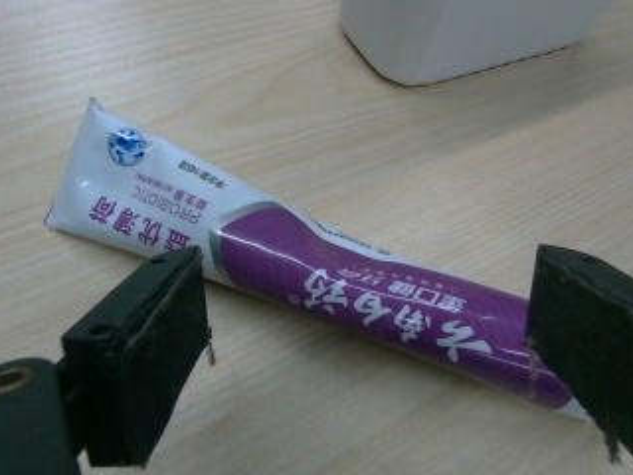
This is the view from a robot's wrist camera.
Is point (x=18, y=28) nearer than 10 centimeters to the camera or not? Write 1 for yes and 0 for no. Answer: 0
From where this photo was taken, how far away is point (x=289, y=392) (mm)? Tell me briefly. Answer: The range from the camera to point (x=289, y=392) is 130 millimeters.
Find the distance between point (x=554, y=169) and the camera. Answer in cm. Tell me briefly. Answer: In camera coordinates, point (x=554, y=169) has a depth of 19.0 centimeters.
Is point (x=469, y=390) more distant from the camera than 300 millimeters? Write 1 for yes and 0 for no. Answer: 0
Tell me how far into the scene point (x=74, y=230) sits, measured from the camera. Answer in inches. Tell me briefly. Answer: From the lens, point (x=74, y=230) is about 5.7 inches away.
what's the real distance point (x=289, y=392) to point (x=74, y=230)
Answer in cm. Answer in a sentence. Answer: In the real scene, point (x=289, y=392) and point (x=74, y=230) are separated by 8.9 centimeters, point to point.
